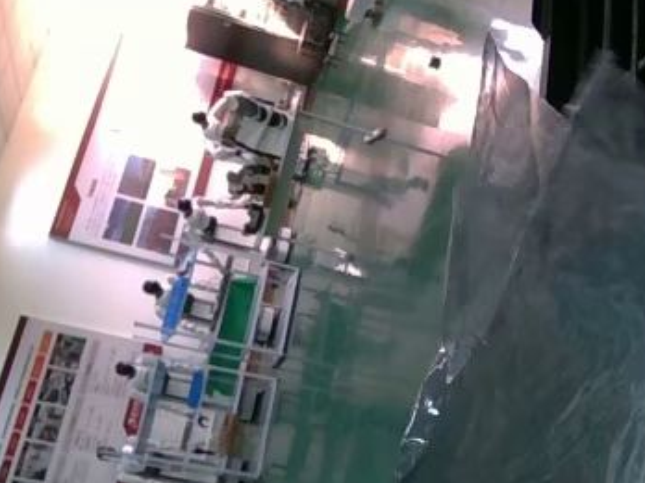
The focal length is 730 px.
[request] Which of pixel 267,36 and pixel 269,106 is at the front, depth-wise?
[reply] pixel 269,106
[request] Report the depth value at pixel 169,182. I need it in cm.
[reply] 762 centimetres
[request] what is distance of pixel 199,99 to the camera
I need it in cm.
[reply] 791 centimetres
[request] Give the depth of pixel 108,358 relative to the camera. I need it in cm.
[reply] 710 centimetres
